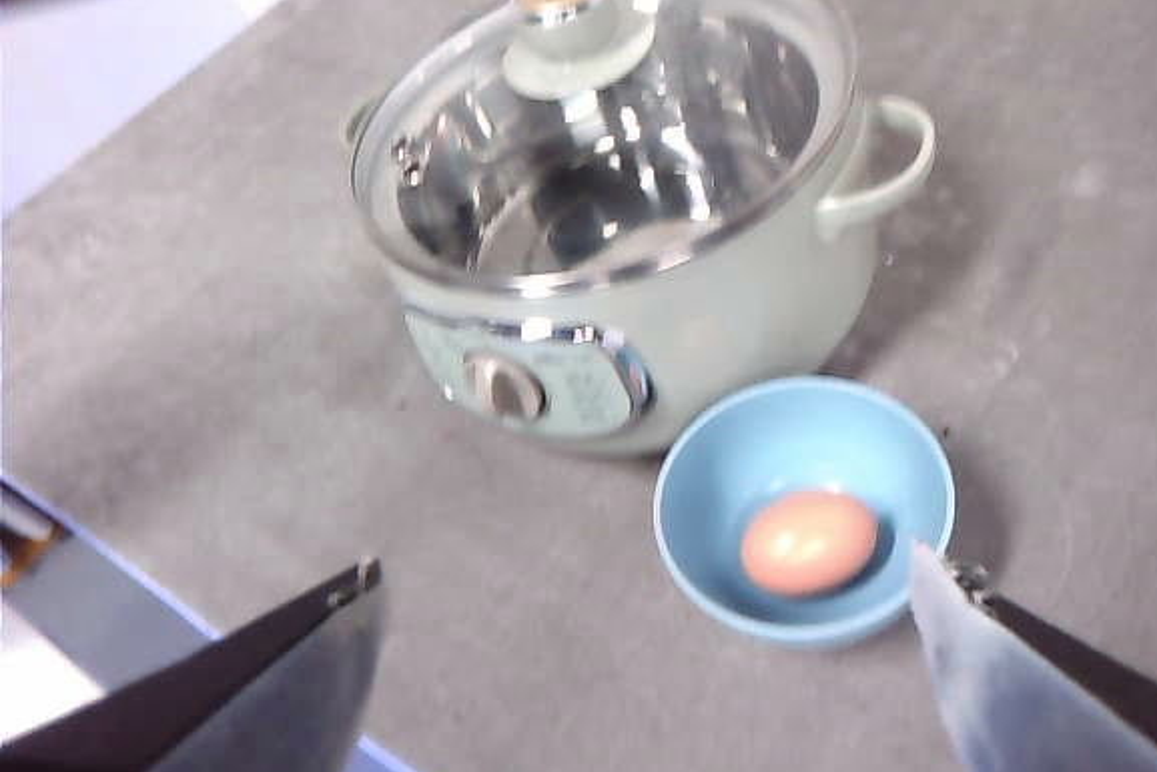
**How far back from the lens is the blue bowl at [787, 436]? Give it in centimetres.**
About 41.1 centimetres

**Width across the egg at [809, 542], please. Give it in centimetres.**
About 5.5 centimetres

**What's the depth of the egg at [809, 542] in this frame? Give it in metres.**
About 0.371 metres

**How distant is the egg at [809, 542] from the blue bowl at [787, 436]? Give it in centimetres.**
About 5.8 centimetres

